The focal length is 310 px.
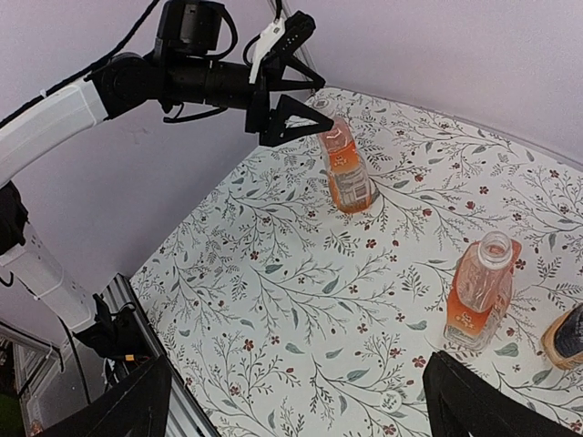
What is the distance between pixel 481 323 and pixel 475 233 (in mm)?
220

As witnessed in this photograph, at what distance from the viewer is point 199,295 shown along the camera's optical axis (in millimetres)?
547

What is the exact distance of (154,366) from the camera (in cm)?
8.5

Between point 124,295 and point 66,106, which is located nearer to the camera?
point 66,106

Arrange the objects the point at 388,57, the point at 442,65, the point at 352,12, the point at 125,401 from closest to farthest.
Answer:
the point at 125,401 → the point at 442,65 → the point at 352,12 → the point at 388,57

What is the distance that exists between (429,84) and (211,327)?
62.7cm

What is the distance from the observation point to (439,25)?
0.431 m

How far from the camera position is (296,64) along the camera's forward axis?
1.257 feet

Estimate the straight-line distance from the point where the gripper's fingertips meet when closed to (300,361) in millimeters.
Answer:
352

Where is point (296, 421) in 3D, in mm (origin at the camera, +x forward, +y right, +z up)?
(359, 5, -277)

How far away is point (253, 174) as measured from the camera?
0.682 meters

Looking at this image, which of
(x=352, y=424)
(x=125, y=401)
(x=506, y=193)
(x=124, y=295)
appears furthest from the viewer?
(x=124, y=295)

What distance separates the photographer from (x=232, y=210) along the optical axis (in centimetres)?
64.0

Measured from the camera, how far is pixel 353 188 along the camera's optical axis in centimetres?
45.1

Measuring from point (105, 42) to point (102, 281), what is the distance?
0.544 meters

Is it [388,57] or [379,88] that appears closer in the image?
[388,57]

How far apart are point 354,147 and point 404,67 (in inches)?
12.10

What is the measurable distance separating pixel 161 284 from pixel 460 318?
1.828 ft

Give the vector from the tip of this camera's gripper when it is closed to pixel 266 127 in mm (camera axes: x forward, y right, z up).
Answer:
(259, -32, 158)

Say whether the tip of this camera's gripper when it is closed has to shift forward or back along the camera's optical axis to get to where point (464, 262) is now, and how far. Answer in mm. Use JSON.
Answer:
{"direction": "forward", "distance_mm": 167}

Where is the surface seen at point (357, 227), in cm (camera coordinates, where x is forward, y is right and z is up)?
(50.3, 10.6, -1.6)

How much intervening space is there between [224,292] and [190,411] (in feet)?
0.718

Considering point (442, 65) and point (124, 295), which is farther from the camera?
point (124, 295)

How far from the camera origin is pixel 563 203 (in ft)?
1.206

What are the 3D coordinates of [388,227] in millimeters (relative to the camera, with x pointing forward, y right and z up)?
(481, 153, -16)

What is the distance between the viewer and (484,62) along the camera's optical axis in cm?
42.1

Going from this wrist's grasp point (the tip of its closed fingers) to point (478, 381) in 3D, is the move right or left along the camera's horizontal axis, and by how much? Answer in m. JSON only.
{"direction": "right", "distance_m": 0.050}
